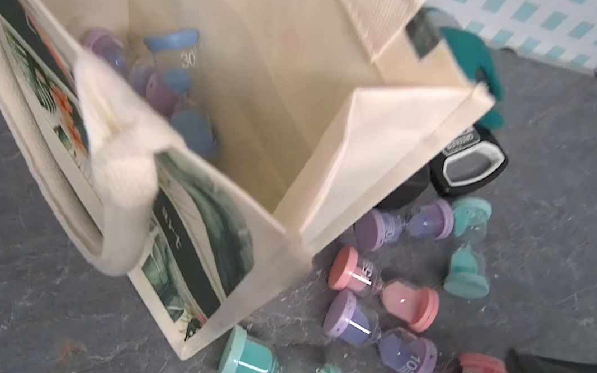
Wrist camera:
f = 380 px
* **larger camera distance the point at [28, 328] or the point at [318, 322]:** the point at [318, 322]
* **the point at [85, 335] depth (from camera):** 10.8 in
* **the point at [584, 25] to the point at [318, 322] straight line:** 27.5 in
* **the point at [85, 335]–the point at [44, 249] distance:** 2.9 in
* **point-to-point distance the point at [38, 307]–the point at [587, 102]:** 36.6 in
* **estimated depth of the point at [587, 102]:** 30.6 in
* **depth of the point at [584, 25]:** 28.0 in
